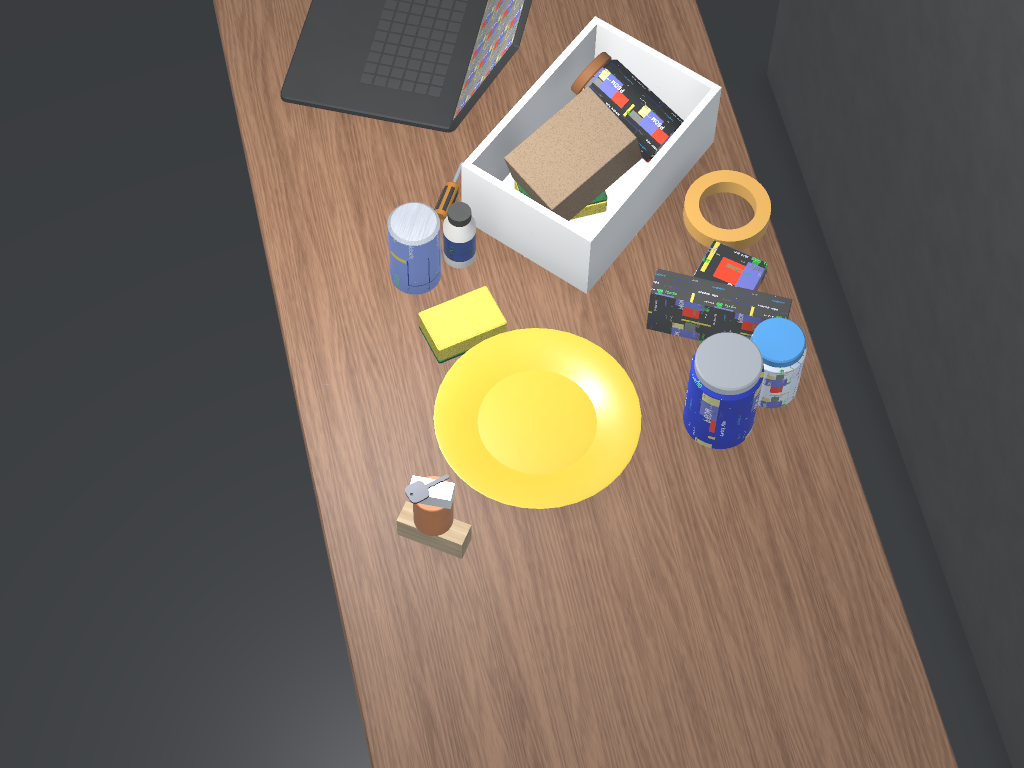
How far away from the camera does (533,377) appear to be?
114.09 inches

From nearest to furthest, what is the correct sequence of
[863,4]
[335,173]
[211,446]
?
[335,173]
[863,4]
[211,446]

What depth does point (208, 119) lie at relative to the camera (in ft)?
13.097

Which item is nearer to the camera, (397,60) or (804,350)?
(804,350)

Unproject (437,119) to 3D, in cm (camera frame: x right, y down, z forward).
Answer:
(-10.0, -35.6, 309.0)

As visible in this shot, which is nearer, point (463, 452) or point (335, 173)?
point (463, 452)

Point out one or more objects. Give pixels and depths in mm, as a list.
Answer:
- box [574, 155]: 2924 mm
- plate [537, 418]: 2868 mm

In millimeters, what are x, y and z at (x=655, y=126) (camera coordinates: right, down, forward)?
(185, -332, 2961)

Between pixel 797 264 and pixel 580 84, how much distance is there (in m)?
0.981

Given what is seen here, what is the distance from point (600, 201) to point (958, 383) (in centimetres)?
66.5

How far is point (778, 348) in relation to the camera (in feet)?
9.174

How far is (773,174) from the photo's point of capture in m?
3.950

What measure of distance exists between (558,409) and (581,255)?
198mm

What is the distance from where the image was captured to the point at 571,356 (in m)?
2.906

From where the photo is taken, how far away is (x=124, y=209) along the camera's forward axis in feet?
12.775

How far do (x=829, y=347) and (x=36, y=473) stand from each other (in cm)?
129.8

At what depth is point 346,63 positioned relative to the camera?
10.288 feet

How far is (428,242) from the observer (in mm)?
2864
